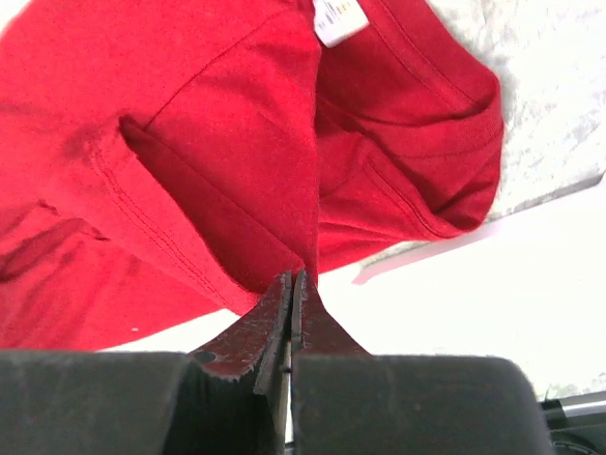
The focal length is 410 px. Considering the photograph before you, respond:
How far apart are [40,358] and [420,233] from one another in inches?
8.87

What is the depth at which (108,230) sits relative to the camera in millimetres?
266

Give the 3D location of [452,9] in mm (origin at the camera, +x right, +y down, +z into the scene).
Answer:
(75, -110, 204)

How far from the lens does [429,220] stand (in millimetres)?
231

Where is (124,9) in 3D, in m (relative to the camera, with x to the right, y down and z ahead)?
(-0.101, -0.123, 0.231)

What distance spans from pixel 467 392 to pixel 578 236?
0.855 ft

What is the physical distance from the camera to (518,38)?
204mm

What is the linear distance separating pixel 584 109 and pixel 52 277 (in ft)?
1.281

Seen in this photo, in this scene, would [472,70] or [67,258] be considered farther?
[67,258]

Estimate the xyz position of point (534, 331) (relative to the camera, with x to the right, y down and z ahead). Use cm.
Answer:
(16.1, 7.2, 27.8)

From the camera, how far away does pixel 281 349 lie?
81 mm

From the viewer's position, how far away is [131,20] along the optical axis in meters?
0.234

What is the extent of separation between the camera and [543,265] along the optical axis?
0.255 meters

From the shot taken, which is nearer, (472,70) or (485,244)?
(472,70)

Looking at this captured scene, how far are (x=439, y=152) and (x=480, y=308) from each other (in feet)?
0.389

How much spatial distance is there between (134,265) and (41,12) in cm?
17.4

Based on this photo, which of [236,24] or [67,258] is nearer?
[236,24]

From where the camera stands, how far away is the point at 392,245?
0.261 meters

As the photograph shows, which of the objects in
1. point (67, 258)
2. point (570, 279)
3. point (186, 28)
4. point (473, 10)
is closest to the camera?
point (473, 10)

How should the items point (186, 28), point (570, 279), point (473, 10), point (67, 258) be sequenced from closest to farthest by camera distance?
point (473, 10)
point (186, 28)
point (570, 279)
point (67, 258)

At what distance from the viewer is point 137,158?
25.5 cm

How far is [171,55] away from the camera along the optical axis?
239 mm

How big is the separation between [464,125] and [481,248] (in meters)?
0.076
